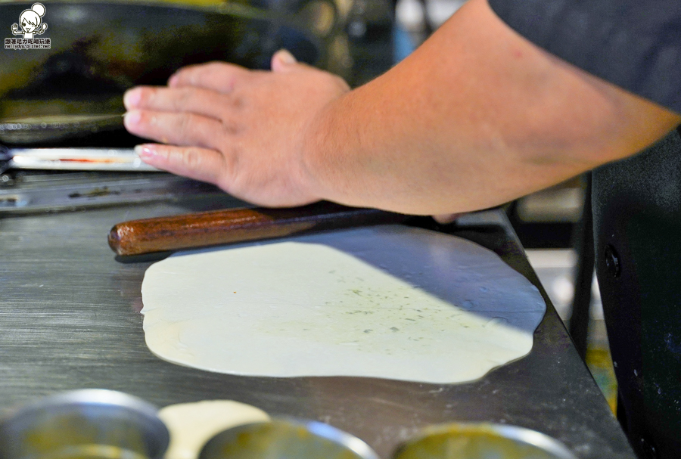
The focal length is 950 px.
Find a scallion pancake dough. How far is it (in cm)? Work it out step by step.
Pixel: (342, 307)
Endpoints: (145, 307), (545, 307)
Size in the image = 545 - 145 = 400 px
Physical size ≈ 32.4 cm
Depth = focal length × physical size / size in the image = 950 × 32.4 / 400 = 77.0 cm
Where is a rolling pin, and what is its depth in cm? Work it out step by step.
Pixel: (236, 226)
Endpoints: (109, 240), (404, 215)
Size in the image = √((404 - 109)² + (240 - 215)²) = 296 px
Physical size ≈ 26.5 cm
Depth = focal length × physical size / size in the image = 950 × 26.5 / 296 = 85.1 cm
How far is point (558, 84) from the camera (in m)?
0.637
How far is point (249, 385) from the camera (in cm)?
68.1
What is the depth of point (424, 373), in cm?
69.1
